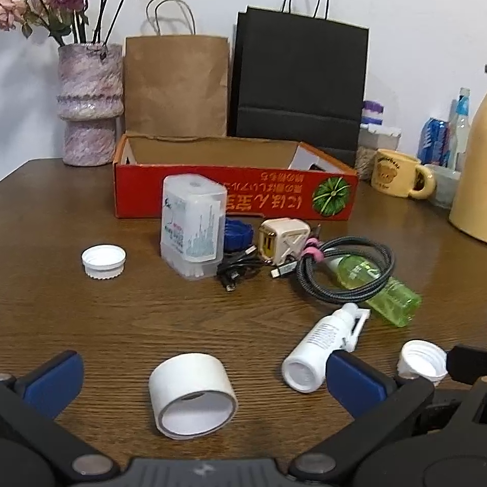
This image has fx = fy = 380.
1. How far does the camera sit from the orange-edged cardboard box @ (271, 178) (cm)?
47.0 centimeters
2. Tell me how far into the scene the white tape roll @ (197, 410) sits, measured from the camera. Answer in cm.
19.8 centimeters
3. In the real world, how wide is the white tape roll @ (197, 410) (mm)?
41 millimeters
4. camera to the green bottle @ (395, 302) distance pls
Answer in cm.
29.0 centimeters
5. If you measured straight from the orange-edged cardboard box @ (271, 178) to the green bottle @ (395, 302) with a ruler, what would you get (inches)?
9.4 inches
